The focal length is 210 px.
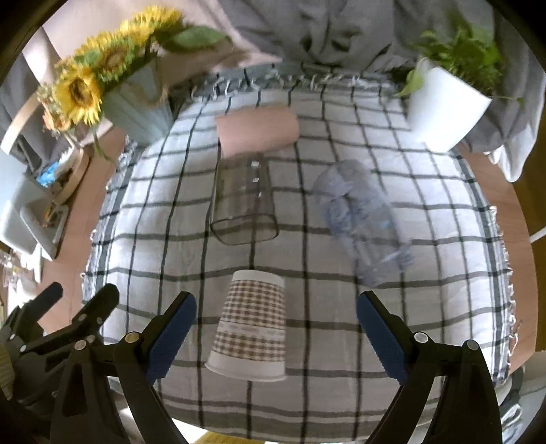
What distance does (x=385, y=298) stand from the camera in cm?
20.2

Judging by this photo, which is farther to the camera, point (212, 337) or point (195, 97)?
point (195, 97)

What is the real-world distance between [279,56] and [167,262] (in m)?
0.47

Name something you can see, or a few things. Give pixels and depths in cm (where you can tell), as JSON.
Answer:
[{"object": "smoky glass tumbler", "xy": [244, 202]}, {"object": "pink cup", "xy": [258, 132], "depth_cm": 24.0}, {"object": "clear blue-printed glass", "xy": [363, 225]}, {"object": "white plant pot", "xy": [444, 109]}, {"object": "plaid cloth", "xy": [444, 260], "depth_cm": 20.6}, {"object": "brown-checked paper cup", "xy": [251, 324], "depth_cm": 15.4}]

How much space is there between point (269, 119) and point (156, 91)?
0.22 metres

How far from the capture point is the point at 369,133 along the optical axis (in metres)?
0.29

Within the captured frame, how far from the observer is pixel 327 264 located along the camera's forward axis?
0.22m

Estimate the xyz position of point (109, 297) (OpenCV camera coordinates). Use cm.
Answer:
(-12.1, 4.6, 11.3)

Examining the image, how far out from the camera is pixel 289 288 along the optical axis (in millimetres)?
218

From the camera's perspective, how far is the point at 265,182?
0.687 feet

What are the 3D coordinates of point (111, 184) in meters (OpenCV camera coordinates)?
(-0.329, -0.099, 0.316)

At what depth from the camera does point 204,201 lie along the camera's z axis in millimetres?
270

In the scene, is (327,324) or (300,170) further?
(300,170)

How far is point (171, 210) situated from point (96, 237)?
17.7cm

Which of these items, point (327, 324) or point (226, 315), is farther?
point (327, 324)

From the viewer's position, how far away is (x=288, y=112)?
0.25 meters

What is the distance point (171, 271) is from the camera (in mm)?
238

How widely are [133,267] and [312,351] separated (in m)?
0.26
